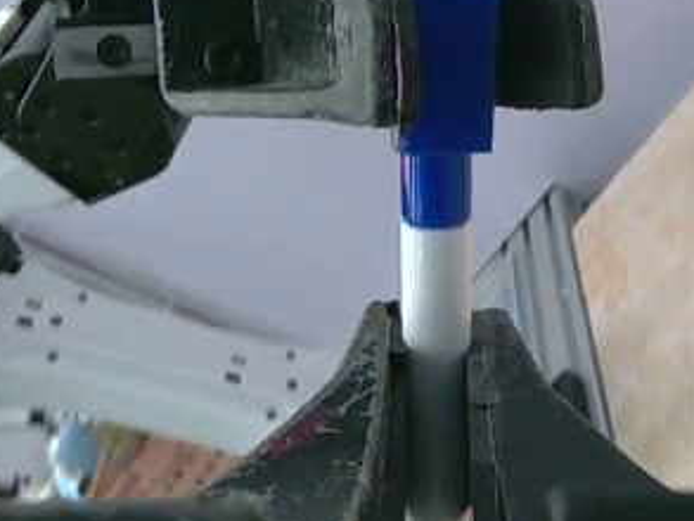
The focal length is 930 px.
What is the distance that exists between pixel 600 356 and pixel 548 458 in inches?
20.65

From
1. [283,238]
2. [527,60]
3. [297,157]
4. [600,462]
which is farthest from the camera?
[283,238]

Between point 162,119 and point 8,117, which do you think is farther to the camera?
point 8,117

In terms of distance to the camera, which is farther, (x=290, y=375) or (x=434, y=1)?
(x=290, y=375)

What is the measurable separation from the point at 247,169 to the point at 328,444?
0.70 m

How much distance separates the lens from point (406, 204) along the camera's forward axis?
11.0cm

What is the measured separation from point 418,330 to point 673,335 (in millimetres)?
449

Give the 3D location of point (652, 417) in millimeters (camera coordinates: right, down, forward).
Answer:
(173, 89, 513)

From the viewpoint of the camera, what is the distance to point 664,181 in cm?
61.0

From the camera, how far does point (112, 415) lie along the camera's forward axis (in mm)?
489

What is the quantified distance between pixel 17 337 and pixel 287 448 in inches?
16.15

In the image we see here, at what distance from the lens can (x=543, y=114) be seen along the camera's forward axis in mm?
728

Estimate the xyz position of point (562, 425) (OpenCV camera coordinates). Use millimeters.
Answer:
(23, 17, 96)

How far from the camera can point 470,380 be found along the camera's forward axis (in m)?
0.11

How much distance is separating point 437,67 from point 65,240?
31.25 inches

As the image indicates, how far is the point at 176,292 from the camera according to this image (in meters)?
0.87

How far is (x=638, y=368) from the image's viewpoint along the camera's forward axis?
0.55 metres

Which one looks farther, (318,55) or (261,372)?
(261,372)

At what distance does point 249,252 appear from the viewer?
2.731ft

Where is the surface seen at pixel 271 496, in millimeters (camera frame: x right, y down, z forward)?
(-6, 20, 82)

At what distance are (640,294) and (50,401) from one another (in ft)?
1.14

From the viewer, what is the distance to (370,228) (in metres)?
0.80

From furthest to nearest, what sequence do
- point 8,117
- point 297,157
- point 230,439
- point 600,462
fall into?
point 297,157, point 230,439, point 8,117, point 600,462
